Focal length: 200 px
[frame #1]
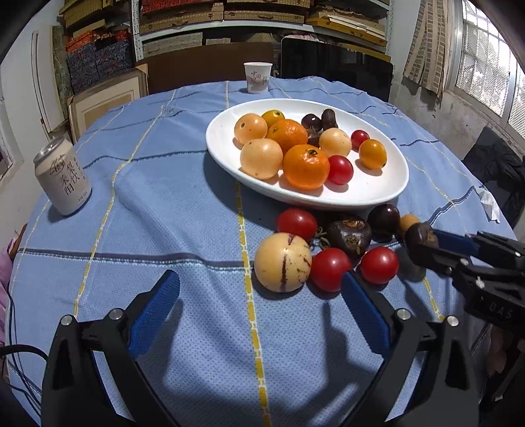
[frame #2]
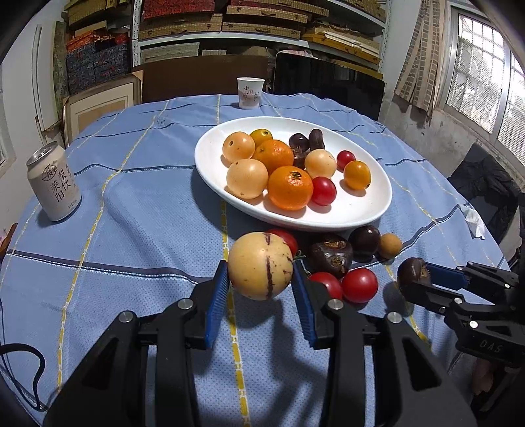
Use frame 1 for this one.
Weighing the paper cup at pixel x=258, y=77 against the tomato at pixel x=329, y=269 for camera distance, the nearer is the tomato.
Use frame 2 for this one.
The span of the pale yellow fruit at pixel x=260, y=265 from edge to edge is 3.6 centimeters.
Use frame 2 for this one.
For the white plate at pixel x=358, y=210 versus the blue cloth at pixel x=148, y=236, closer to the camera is the blue cloth.
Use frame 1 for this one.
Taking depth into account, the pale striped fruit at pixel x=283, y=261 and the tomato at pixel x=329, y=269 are 3.4 centimeters apart.
